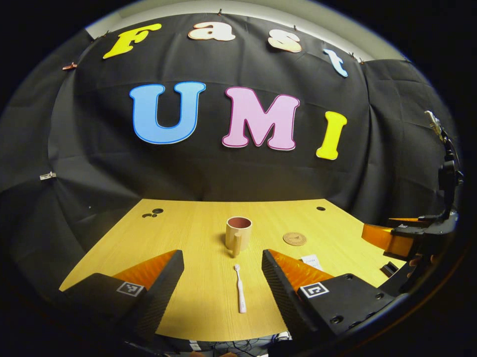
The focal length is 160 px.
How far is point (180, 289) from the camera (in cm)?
27.4
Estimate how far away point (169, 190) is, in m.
0.744
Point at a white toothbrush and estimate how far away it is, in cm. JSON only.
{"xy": [237, 267], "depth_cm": 36.6}
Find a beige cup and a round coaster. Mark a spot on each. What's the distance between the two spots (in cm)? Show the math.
Beige cup: pixel (239, 223), depth: about 47.7 cm
Round coaster: pixel (294, 238), depth: about 49.0 cm
Gap across the image: about 21.8 cm
Depth gap = 49.0 - 47.7 = 1.3 cm
Total distance = sqrt(gap across the image^2 + depth gap^2) = sqrt(21.8^2 + 1.3^2) = 21.8 cm
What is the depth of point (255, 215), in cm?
67.2
